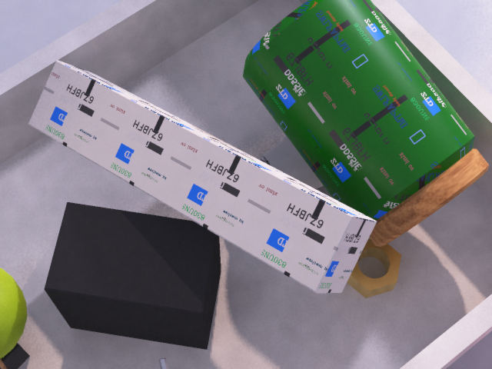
Query: what depth is the box at x=204, y=178 at
Measure in cm. Answer in a sentence.
Result: From the viewpoint of this photo, the box at x=204, y=178 is 45.9 centimetres away.
Query: How far away does the jar at x=364, y=114 sit from the point where this was shot? Measure in cm. Answer in a sentence.
Result: The distance between the camera and the jar at x=364, y=114 comes out to 47.5 centimetres.
Query: closer to camera: the nut at x=383, y=282 or the spot at pixel x=305, y=196? Answer in a sentence.
Result: Of the spot at pixel x=305, y=196 and the nut at x=383, y=282, the one nearer the lens is the spot at pixel x=305, y=196.
Query: How far is the spot at pixel x=34, y=225 from me, looking through this camera? Measure in cm. Answer in a sentence.
Result: The image puts the spot at pixel x=34, y=225 at a depth of 57.3 centimetres.
Query: Could you estimate how far the spot at pixel x=419, y=344 is from the camera? Measure in cm. Answer in a sentence.
Result: Measured from the camera, the spot at pixel x=419, y=344 is 54.3 centimetres away.
Query: Tell me the distance from the viewpoint to the spot at pixel x=240, y=105. Measure in cm. Answer in a sentence.
Result: Measured from the camera, the spot at pixel x=240, y=105 is 61.1 centimetres away.
Query: What's the depth of the spot at pixel x=354, y=204 in this frame? Measure in cm. Answer in a sentence.
Result: The camera sees the spot at pixel x=354, y=204 at a depth of 49.3 centimetres.
